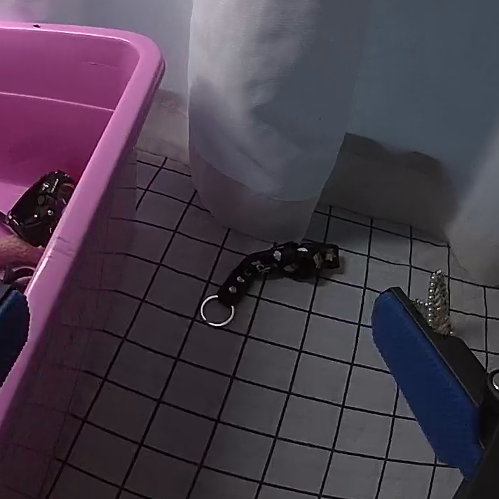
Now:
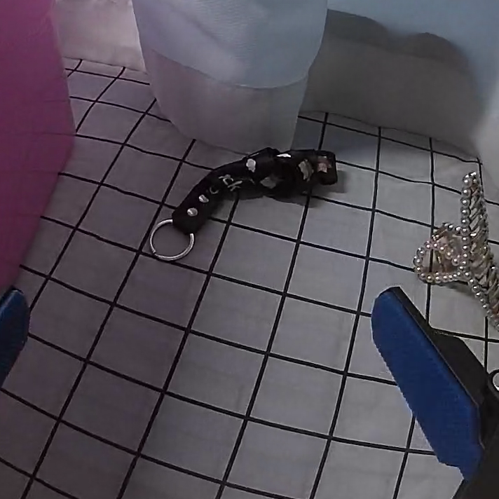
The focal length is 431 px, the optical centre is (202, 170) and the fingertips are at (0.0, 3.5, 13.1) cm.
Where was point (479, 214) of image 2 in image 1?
[441, 294]
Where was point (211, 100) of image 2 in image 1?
[247, 204]
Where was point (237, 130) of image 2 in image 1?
[266, 226]
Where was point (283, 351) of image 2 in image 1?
[300, 391]
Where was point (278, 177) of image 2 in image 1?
[297, 265]
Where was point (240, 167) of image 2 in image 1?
[268, 256]
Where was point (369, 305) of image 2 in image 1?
[360, 359]
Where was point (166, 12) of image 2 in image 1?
[220, 138]
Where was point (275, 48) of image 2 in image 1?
[302, 173]
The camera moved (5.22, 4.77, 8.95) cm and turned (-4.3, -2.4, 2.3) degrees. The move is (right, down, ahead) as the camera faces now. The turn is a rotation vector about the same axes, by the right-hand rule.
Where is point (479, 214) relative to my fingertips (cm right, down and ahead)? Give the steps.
Match in image 1: (441, 294)
Lens distortion: too large to triangulate
Depth ≈ 21.1 cm
Right of the camera ≈ 16.0 cm
Down from the camera ≈ 2.5 cm
From the fingertips = (right, down, depth) - fingertips = (16.0, 2.5, 21.1) - (0.0, 3.5, 13.1) = (16.0, -1.0, 8.0) cm
If I closed now, would that point be between the fingertips? no
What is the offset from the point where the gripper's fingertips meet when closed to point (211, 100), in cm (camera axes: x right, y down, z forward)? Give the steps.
Match in image 1: (247, 204)
Lens distortion: small
With the camera's turn undone = (247, 204) rotated by (4.3, 2.4, -2.3) degrees = (266, 169)
Disparity in y = 169 - 100 = 69 px
Pixels from centre = 169 - 170 = -1 px
Depth = (focal length × move down - pixels from centre × move ahead) / disparity = (431 × 4.77 - (-1) × 8.95) / 69 = (2055.87 - (-8.95)) / 69 = 2064.82 / 69 = 29.9 cm
Right of the camera = (x - centre x) × depth / focal length = (211 - 202) × 29.9 / 431 = 0.6 cm
Down from the camera = (y - centre y) × depth / focal length = (100 - 170) × 29.9 / 431 = -4.9 cm
From the fingertips = (right, down, depth) - fingertips = (0.6, -4.9, 29.9) - (0.0, 3.5, 13.1) = (0.6, -8.4, 16.8) cm
If I closed now, would that point be between the fingertips? no
